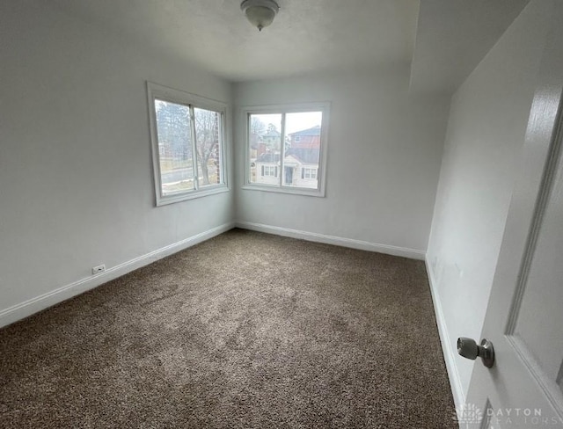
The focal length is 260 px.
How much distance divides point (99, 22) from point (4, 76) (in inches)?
36.1

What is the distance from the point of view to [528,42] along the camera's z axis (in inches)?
47.8

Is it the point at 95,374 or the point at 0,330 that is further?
the point at 0,330

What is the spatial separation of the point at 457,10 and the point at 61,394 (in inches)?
118

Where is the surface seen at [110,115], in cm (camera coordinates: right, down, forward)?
(-169, -98, 261)

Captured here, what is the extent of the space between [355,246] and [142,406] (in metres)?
3.15

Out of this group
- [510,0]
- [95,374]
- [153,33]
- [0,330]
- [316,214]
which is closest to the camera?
[510,0]

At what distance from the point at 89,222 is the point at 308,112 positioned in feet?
10.0

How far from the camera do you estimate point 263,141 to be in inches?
172

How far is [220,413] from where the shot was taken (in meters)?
1.44

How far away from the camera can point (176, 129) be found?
342 cm

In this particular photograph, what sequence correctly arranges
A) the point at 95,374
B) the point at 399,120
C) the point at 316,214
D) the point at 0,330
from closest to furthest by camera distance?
the point at 95,374 → the point at 0,330 → the point at 399,120 → the point at 316,214

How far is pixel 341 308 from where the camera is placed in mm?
2453

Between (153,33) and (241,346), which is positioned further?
(153,33)

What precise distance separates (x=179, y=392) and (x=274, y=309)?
39.8 inches

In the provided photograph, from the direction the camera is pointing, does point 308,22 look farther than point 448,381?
Yes

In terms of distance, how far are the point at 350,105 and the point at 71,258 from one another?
3.62m

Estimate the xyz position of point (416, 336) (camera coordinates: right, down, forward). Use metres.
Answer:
(1.07, 0.97, 2.10)

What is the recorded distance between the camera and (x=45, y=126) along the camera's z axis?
2141mm

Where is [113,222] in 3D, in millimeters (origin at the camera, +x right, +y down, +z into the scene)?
(-1773, 88, 2783)

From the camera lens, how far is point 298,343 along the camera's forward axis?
1.99 m

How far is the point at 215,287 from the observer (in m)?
2.77

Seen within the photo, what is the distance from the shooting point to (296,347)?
194cm
